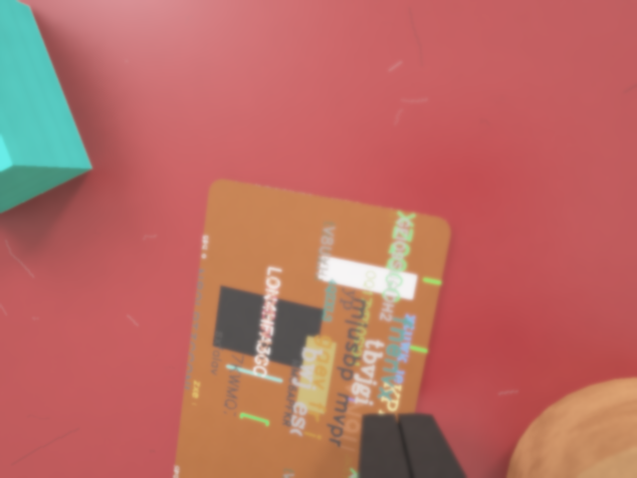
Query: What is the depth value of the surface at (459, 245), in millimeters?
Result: 98 mm.
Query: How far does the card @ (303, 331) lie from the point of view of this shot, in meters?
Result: 0.108 m.
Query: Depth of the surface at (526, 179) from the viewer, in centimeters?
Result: 9.4 cm.
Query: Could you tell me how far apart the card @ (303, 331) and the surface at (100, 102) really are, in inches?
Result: 2.9 in.
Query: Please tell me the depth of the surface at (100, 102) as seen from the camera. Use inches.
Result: 4.5 in.
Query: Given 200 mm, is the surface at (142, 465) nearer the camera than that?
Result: Yes.
